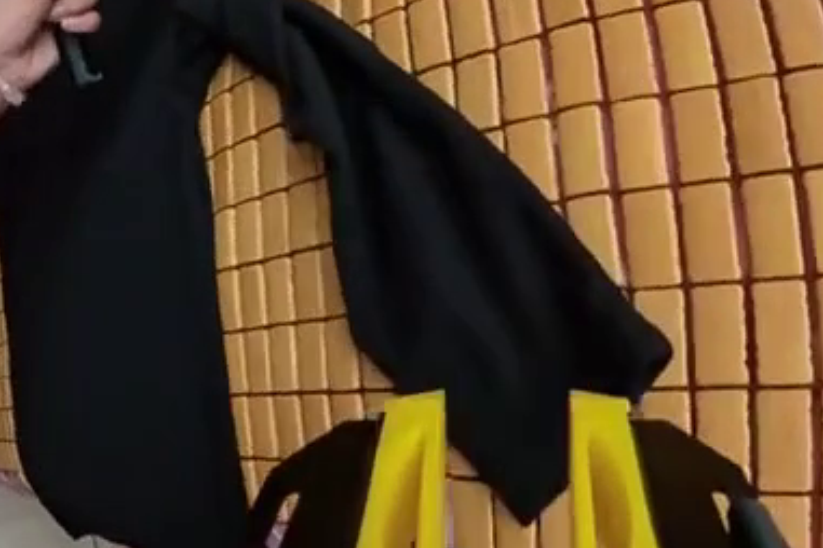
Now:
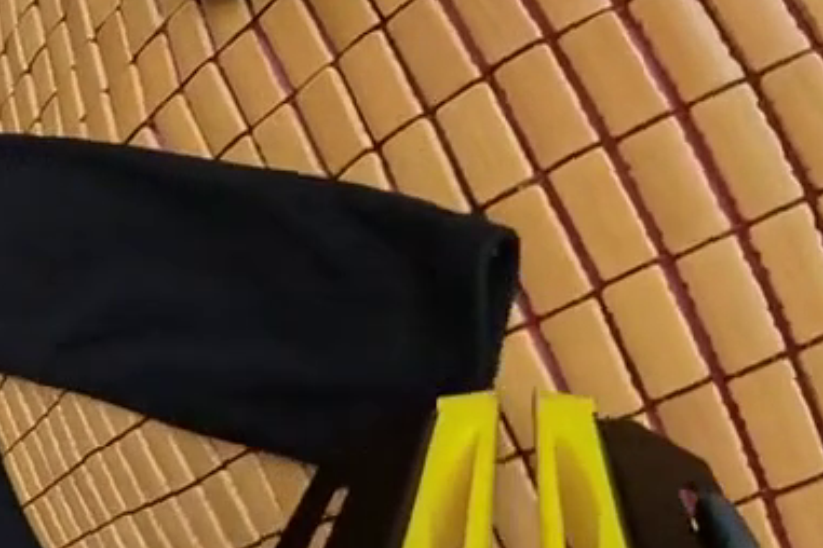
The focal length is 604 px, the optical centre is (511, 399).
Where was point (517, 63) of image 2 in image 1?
out of view
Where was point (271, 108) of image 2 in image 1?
out of view
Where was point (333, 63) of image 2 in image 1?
out of view
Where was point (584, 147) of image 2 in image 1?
out of view
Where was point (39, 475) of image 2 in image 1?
[265, 245]
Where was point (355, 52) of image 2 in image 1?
out of view
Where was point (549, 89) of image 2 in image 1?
out of view
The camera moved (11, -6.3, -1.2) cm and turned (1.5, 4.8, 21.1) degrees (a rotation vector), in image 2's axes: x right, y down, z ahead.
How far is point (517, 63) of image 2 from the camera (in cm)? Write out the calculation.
Match in image 1: out of view, so can't triangulate
Estimated depth ~ 15.7 cm
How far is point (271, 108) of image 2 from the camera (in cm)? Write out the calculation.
Match in image 1: out of view, so can't triangulate
Estimated depth ~ 18.8 cm
